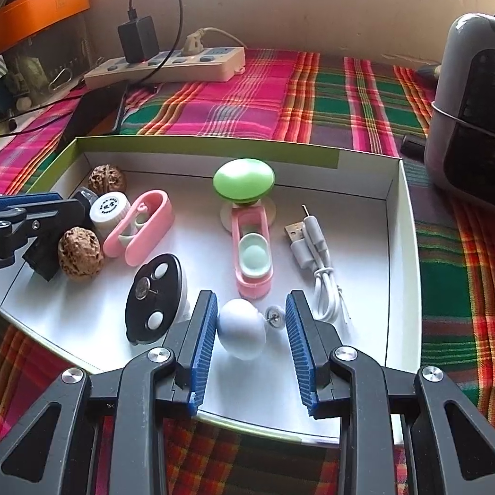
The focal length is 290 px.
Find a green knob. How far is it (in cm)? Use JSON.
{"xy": [244, 179], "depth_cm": 15.3}
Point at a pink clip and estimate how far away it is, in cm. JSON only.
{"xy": [144, 226], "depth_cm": 15.8}
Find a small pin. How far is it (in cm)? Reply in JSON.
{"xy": [274, 316], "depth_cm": 12.9}
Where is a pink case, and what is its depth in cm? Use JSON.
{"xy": [253, 259], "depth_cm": 13.2}
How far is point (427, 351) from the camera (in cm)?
11.4
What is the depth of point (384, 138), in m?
0.227
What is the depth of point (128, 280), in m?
0.154
